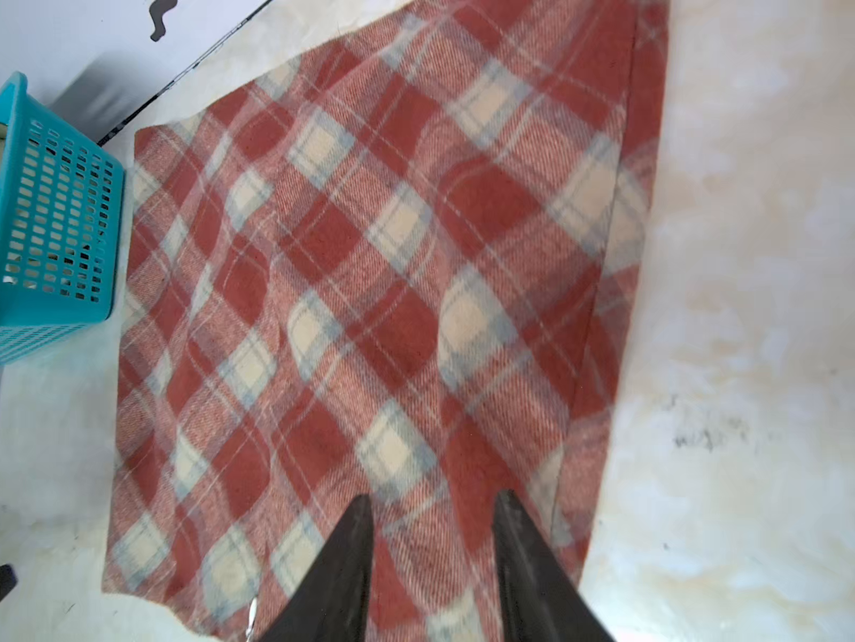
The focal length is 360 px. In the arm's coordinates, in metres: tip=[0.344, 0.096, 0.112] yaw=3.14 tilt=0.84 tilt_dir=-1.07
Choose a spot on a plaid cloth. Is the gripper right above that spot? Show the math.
Plaid cloth: at (387, 248)
Where the gripper would land: (517, 462)
Offset right in the picture ~ -0.084 m
Offset up in the picture ~ 0.122 m
Picture right, in the arm's axes = (cos(yaw), sin(yaw)) = (cos(3.14), sin(3.14)) = (-1.000, 0.002)
Picture up, in the arm's axes = (-sin(yaw), cos(yaw)) = (-0.002, -1.000)
Move = offset right * picture right + offset up * picture up = -0.084 * (-1.000, 0.002) + 0.122 * (-0.002, -1.000) = (0.084, -0.122) m
Target = tip + move = (0.344, 0.096) + (0.084, -0.122) = (0.428, -0.026) m
Distance to move = sqrt(0.084**2 + (-0.122)**2) = 0.148 m
Lined up (within 0.02 m)? 0.148 >= 0.02, so no
